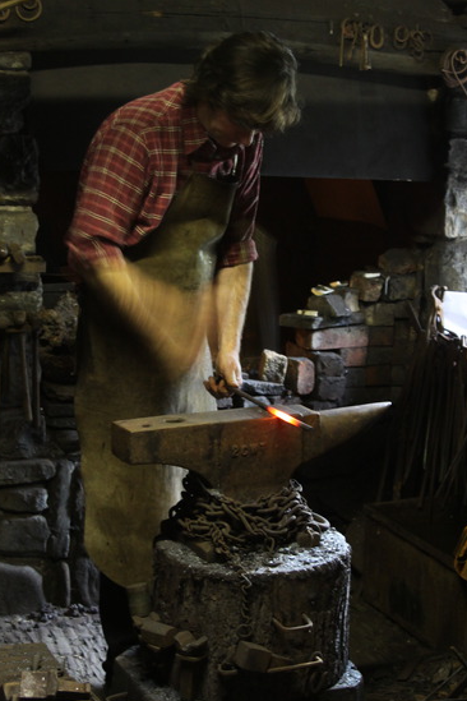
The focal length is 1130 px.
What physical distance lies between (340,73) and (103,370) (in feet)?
6.83

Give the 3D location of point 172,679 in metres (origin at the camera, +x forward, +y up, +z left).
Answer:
(2.99, -0.87, 0.16)

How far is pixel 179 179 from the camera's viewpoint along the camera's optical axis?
3.31 meters

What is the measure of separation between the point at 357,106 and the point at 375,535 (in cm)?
187

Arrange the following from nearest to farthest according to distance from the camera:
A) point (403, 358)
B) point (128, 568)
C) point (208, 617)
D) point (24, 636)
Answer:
point (208, 617), point (128, 568), point (24, 636), point (403, 358)

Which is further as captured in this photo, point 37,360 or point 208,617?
point 37,360

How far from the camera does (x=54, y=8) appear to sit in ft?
14.3

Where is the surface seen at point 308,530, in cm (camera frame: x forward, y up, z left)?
(305, -49, -20)

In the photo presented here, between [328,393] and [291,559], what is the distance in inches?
95.1

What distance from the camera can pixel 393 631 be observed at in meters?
4.50

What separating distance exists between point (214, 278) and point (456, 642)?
1.67 metres

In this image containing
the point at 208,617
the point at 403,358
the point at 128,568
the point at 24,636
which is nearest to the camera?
the point at 208,617

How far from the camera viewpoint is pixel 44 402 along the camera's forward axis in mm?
4688

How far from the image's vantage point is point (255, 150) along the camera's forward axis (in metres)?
3.45

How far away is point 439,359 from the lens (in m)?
4.77

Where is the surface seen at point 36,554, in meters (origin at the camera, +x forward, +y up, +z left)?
(4.69, -0.85, 0.82)

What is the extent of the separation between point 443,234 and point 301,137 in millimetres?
858

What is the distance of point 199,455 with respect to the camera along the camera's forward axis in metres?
2.99

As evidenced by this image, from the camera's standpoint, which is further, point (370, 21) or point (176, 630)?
point (370, 21)

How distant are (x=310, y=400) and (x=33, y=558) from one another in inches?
58.2

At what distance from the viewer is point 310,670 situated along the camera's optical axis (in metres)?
2.92

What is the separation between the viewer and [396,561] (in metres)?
4.57

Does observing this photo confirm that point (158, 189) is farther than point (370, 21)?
No
